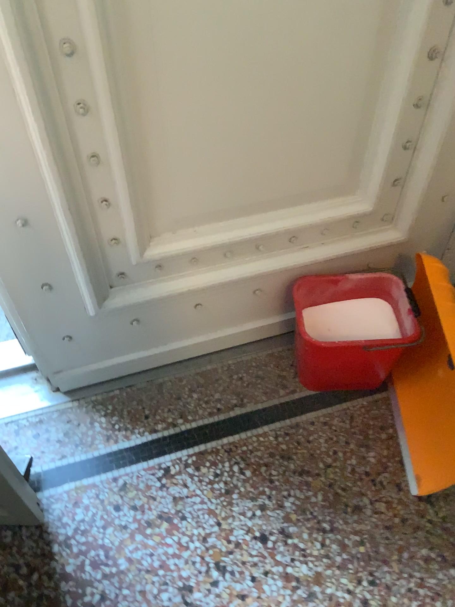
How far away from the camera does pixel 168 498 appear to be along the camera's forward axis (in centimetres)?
124

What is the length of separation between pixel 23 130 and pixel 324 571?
1.10 meters

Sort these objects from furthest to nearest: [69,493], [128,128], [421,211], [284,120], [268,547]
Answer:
[421,211], [69,493], [268,547], [284,120], [128,128]

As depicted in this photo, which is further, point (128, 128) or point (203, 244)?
point (203, 244)

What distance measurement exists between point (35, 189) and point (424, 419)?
1.08 m

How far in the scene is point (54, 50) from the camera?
812 mm

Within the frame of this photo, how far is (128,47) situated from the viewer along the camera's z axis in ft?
2.80

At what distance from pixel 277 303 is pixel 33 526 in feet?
2.79

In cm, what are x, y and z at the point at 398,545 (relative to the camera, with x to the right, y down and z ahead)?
(40, 57, 116)

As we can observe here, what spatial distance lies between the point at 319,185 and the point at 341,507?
78 centimetres

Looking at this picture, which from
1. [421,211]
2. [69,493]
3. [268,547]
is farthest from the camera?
[421,211]

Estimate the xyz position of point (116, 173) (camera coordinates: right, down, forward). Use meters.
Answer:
(-0.22, -0.25, 1.00)

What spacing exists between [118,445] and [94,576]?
307 mm

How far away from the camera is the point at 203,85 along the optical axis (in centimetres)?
94

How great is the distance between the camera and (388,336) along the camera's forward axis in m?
1.36

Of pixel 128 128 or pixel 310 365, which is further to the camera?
pixel 310 365

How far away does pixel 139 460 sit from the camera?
1301mm

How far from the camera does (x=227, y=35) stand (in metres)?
0.88

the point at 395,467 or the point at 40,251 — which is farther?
the point at 395,467

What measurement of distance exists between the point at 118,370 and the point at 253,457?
1.51 ft

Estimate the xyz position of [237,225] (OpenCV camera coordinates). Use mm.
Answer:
(25, -173, 1213)

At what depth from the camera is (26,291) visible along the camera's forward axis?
1157 mm

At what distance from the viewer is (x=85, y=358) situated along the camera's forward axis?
1.40m
